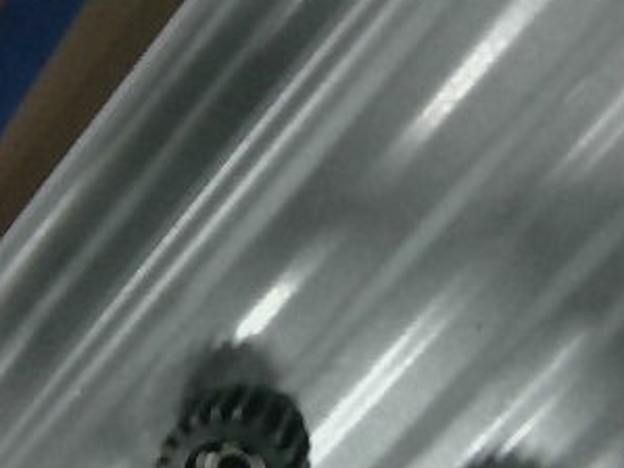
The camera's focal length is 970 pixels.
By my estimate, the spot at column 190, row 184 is 14.4 centimetres from the camera.
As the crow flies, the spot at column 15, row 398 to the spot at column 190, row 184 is 4.5 centimetres.
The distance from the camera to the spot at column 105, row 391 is 15.3 centimetres.
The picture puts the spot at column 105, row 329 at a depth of 15.0 centimetres.
